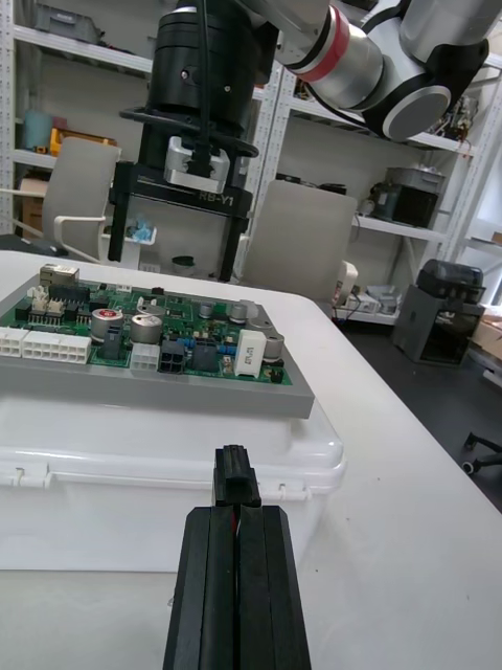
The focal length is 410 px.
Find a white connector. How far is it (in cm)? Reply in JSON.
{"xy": [140, 357], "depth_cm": 22.1}
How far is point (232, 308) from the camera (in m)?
0.319
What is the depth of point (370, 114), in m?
0.417
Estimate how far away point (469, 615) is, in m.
0.284
